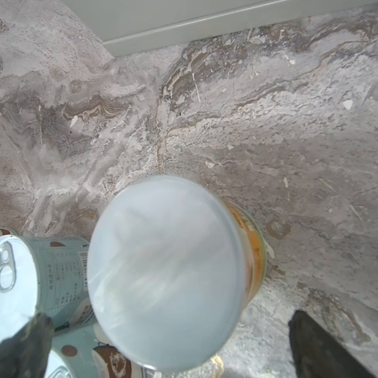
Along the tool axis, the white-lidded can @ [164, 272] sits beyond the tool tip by 1.9 cm.
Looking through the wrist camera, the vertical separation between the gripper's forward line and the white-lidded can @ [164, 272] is 0.6 cm up.
